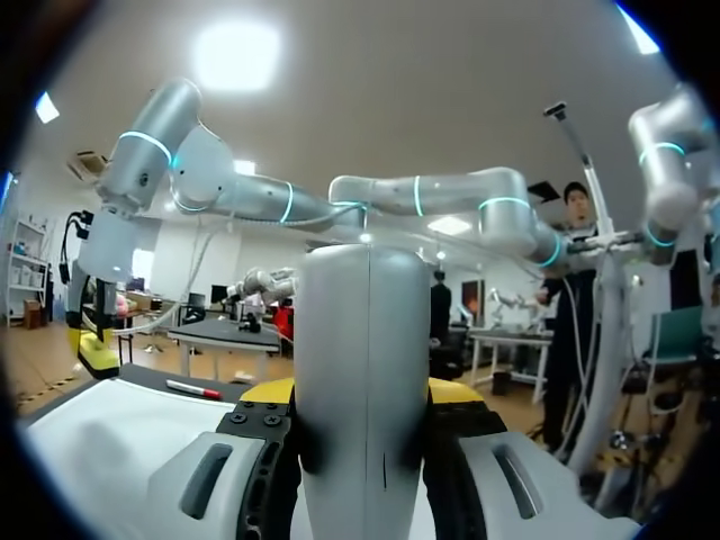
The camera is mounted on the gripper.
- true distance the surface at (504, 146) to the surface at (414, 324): 270 cm
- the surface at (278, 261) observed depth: 457 cm
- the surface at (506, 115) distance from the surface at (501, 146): 46 cm
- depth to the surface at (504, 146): 190 cm
